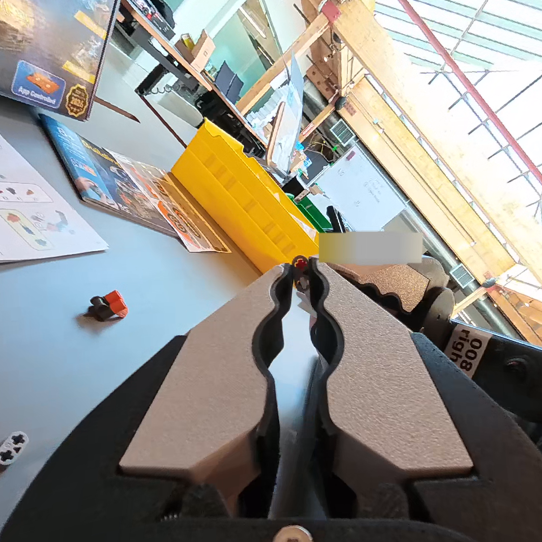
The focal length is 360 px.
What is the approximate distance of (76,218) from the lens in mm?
309

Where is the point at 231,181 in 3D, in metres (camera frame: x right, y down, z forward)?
(-0.058, -0.138, 0.598)

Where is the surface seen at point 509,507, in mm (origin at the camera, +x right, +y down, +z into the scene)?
(39, 38, 52)

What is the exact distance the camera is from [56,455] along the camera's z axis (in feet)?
0.224

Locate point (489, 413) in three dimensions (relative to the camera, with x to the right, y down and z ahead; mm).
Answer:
(45, 29, 68)

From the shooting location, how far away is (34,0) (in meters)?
0.310

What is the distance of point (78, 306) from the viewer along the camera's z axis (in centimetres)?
24.1

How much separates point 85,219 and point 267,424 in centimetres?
30.4

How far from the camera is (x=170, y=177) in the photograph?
0.600m

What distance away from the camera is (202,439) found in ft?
0.224

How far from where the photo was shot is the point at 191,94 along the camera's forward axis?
5302 millimetres

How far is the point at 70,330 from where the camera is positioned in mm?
221

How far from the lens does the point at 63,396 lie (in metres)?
0.187
